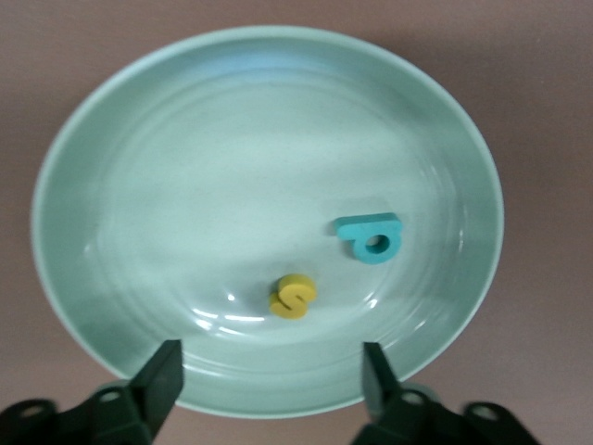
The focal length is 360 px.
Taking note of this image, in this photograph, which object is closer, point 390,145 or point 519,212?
point 390,145

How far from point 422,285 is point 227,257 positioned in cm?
10.1

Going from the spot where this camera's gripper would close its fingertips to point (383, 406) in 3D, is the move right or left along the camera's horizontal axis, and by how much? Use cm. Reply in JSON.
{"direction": "right", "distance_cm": 3.8}

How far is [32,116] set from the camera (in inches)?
5.55

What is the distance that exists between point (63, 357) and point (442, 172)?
228 millimetres

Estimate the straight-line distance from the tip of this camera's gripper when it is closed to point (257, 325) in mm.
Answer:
38

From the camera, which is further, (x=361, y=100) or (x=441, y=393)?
(x=441, y=393)

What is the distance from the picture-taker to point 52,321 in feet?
0.629

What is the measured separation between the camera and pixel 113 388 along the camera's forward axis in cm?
11.5

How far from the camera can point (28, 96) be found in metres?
0.137

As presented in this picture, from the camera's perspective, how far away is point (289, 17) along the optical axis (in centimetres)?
13.2

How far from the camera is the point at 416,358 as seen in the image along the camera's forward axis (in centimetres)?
19.5

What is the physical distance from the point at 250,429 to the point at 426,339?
14.6cm

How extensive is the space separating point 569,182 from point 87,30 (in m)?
0.220

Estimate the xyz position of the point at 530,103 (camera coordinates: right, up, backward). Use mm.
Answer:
(100, 52, -154)

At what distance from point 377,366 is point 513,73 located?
0.428 ft

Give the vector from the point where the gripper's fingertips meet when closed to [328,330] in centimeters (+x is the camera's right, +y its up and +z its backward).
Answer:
(2.8, -0.1, -4.1)

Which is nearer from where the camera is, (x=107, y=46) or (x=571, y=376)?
(x=107, y=46)

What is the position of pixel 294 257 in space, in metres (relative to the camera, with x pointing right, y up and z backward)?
(-0.002, -0.017, -0.179)

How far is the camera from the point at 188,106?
13.7 cm

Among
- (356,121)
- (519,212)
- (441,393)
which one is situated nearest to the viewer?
(356,121)

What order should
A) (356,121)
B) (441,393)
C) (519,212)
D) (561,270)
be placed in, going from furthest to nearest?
(441,393), (561,270), (519,212), (356,121)

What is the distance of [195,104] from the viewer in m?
0.137

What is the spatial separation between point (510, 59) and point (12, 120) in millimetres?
202

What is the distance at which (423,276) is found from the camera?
18.5cm

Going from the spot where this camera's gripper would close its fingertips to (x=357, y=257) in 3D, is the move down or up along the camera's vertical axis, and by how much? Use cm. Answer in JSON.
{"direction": "up", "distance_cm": 4.4}

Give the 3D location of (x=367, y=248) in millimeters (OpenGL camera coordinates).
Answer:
(33, -12, -174)
